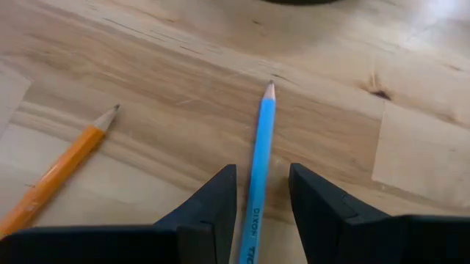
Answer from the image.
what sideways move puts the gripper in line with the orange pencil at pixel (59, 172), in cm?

Left by 8.8 centimeters

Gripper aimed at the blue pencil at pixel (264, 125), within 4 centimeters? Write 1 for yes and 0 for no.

1

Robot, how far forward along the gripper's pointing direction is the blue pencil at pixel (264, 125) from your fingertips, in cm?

1.4 centimeters

